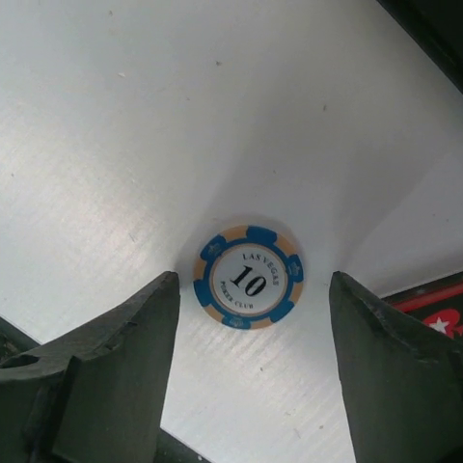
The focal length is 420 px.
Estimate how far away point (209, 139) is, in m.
0.140
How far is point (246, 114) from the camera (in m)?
0.138
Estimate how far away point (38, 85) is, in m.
0.134
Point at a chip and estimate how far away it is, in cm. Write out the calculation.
Pixel: (248, 272)
Endpoints: (194, 277), (303, 277)
Apparent span = 303 − 194 = 109 px
True span ≈ 4.0 cm
Distance = focal length × true span ÷ apparent span = 420 × 4.0 ÷ 109 = 15.4 cm
